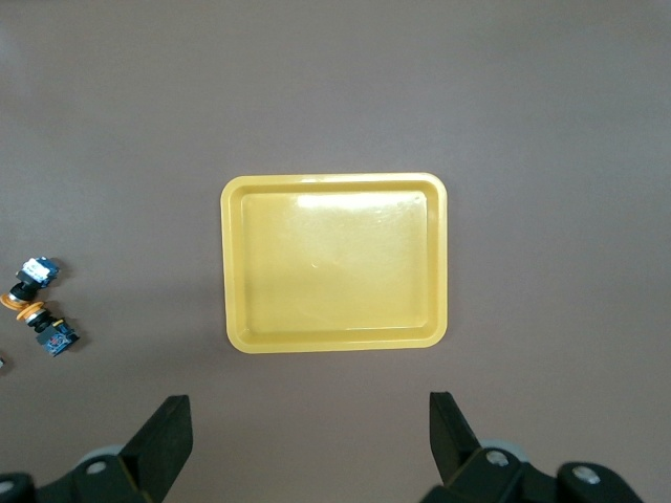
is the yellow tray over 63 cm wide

No

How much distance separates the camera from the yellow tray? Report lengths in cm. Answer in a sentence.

The depth at the yellow tray is 62.7 cm.

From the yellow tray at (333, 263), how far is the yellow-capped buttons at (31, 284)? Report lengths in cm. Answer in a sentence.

Going straight from the yellow tray to the yellow-capped buttons covers 44.4 cm.

